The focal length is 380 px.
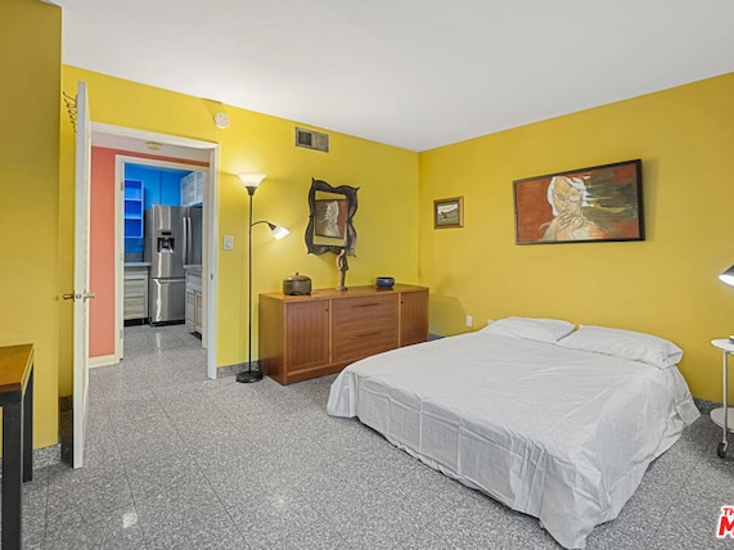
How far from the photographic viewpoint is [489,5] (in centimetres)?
204

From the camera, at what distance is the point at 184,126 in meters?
3.26

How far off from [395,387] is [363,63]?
2.20m

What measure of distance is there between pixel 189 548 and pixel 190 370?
2.45m

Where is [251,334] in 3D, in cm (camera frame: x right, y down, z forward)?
(-111, 57, 367)

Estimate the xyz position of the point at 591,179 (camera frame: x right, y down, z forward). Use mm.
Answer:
(1968, -838, 3348)

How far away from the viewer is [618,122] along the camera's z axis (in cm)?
324

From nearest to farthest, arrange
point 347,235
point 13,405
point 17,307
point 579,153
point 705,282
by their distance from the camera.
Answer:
point 13,405
point 17,307
point 705,282
point 579,153
point 347,235

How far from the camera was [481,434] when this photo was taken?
6.17ft

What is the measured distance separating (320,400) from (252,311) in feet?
3.78

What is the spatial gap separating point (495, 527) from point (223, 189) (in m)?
3.21

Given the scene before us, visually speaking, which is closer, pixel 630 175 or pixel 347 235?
pixel 630 175

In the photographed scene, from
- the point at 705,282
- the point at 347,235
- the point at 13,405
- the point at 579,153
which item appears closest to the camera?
the point at 13,405

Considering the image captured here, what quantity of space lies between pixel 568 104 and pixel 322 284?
2.89m

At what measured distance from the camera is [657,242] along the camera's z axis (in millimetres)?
3055

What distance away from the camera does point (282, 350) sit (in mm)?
3359

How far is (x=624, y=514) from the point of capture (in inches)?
68.8

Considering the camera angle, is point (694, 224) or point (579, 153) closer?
point (694, 224)

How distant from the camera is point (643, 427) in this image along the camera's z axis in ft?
6.91

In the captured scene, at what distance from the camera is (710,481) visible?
202 cm

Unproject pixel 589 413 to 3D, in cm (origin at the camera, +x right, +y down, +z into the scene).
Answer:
(110, 69, 190)

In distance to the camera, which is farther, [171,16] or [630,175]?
[630,175]

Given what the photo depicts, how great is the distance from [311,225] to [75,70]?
2.19m
